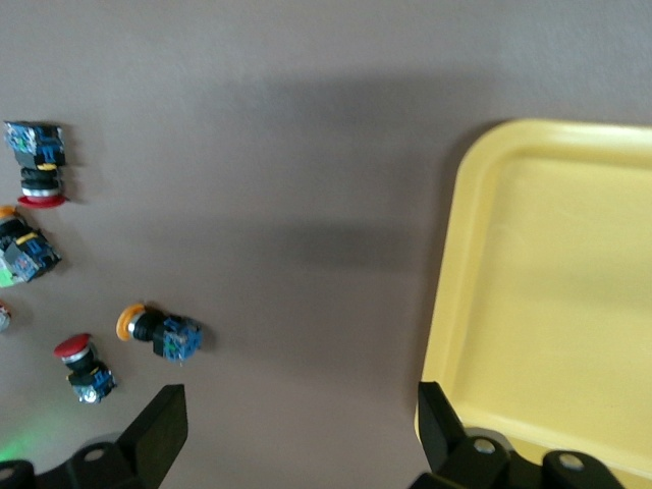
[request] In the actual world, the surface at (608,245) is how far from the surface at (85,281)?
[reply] ~487mm
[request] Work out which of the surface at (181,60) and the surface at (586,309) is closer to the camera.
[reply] the surface at (586,309)
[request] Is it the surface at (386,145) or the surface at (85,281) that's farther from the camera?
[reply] the surface at (85,281)
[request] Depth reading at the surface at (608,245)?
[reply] ~239mm
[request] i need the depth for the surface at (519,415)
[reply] ~303mm
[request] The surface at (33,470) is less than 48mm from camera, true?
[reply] no
